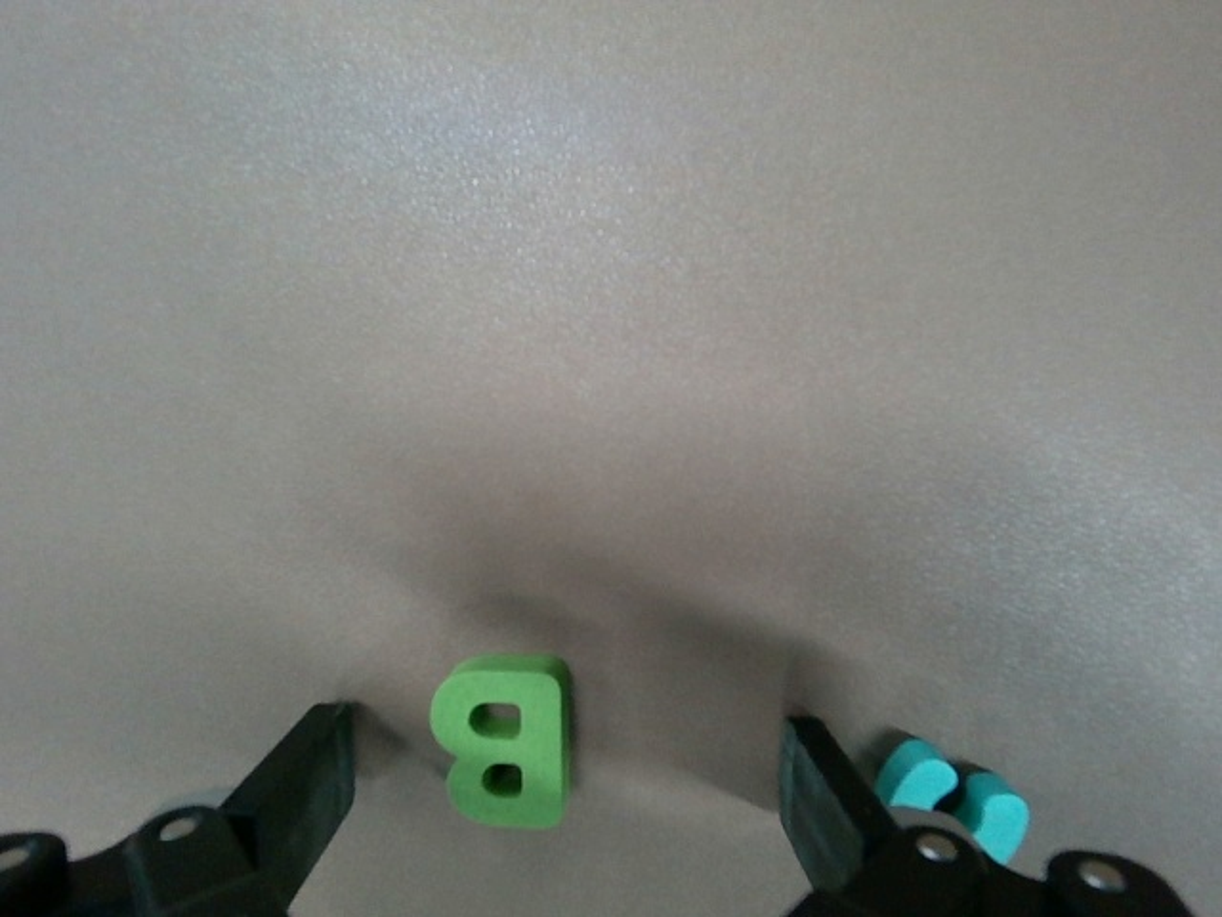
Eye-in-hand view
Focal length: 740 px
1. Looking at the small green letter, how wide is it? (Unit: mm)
24 millimeters
